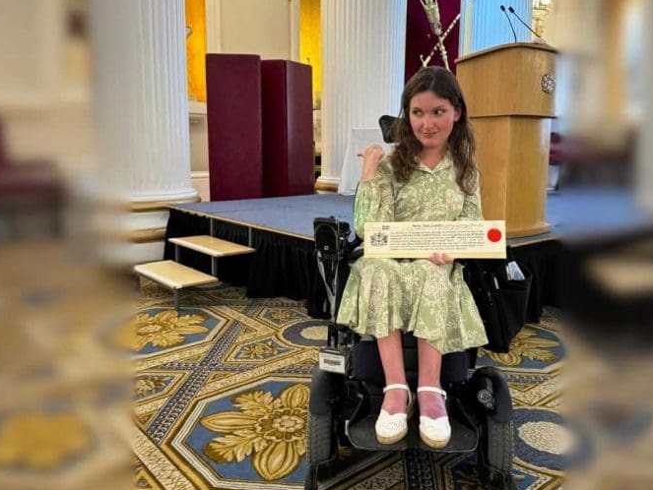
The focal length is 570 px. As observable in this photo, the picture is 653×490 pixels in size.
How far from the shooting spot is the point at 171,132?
4.85 m

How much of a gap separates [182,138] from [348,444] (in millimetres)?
3739

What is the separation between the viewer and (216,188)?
5.61 metres

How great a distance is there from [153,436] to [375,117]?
4803 millimetres

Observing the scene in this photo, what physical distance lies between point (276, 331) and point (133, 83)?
2.89 metres

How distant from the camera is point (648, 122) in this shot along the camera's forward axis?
0.32 meters

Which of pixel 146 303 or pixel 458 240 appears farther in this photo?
pixel 146 303

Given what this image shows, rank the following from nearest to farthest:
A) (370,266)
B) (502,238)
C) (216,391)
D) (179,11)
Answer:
(502,238), (370,266), (216,391), (179,11)

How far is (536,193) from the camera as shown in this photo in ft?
10.5

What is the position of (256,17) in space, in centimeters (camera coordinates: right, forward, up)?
(-97, 790, 318)

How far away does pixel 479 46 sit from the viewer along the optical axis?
8041 mm

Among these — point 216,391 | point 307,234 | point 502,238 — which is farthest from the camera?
point 307,234

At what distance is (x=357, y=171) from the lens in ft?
19.2

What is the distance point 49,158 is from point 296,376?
233 cm

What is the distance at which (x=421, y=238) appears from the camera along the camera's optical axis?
1.38 meters

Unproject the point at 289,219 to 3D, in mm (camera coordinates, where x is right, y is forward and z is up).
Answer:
(-276, 4200, 186)

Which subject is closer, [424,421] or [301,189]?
[424,421]

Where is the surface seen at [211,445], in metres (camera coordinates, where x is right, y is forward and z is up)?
(-0.39, 1.96, -0.69)

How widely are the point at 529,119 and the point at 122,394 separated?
298cm

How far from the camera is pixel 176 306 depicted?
3.61m

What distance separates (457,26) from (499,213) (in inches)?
224

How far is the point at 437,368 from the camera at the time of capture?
1.59 metres

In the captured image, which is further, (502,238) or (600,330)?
(502,238)
